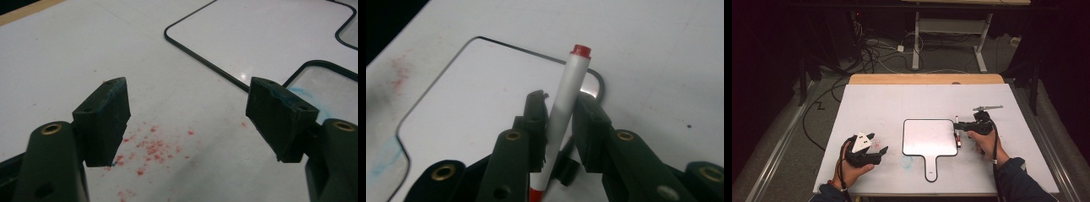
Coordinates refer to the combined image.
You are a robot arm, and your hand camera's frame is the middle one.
The spot at (x=553, y=25) closer than 300 mm to the lens?
A) Yes B) No
=> A
Give me the direct distance from the marker seen at (x=566, y=105) to the spot at (x=619, y=96).
A) 28 mm B) 7 mm C) 59 mm D) 14 mm
=> C
Q: distance between the spot at (x=656, y=59) and the spot at (x=484, y=127)?
A) 148 mm B) 85 mm
=> A
the marker seen at (x=566, y=105) further than 200 mm from cam
A) No B) Yes
=> A
